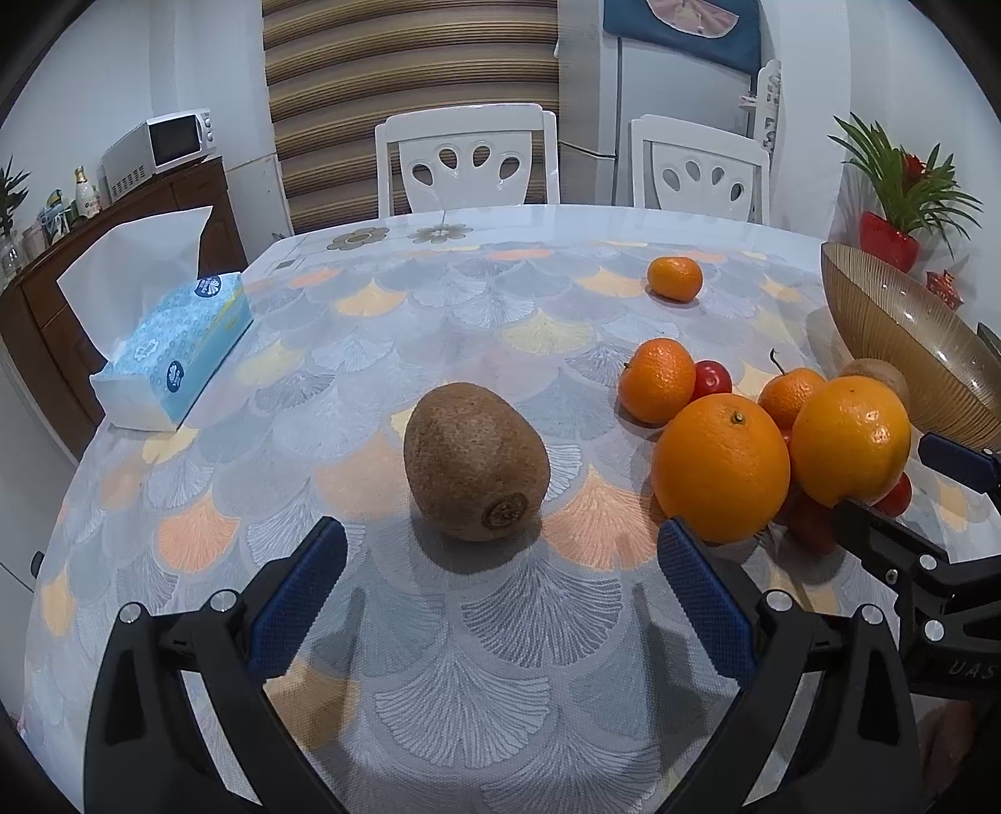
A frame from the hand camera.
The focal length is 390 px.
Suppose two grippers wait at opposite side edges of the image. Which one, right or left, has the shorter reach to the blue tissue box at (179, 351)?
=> left
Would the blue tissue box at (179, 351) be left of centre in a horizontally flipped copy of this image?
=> no
